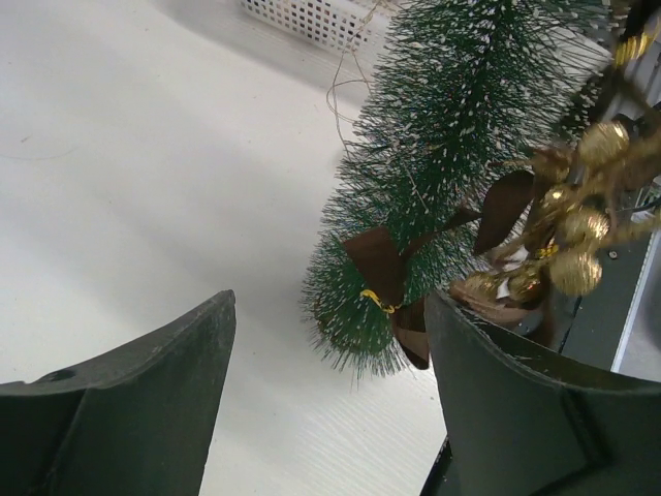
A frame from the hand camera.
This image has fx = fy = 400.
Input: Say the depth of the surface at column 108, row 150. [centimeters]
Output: About 43.4 cm.
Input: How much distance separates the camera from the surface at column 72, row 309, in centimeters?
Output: 37.1 cm.
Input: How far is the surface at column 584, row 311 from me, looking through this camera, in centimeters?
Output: About 46.1 cm from the camera.
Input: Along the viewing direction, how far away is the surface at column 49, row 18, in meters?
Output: I'd say 0.480 m.
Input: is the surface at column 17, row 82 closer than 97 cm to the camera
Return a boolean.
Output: True
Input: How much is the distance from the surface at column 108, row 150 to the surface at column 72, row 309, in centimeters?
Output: Straight line: 17.5 cm.
